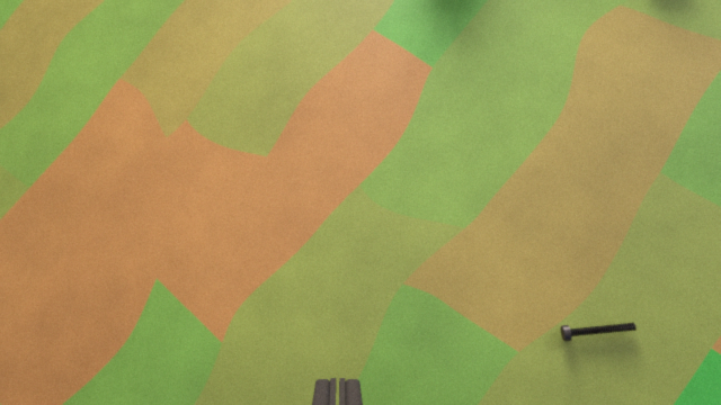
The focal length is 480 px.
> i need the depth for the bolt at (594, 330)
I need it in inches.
Roughly 6.8 in.
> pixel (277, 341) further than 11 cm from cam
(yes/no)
Yes
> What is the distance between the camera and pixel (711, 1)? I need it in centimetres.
Its depth is about 20.6 cm.
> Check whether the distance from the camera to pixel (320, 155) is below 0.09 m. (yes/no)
No
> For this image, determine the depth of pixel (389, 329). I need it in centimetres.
About 19.0 cm.
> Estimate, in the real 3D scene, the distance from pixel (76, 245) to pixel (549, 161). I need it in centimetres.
approx 21.9 cm
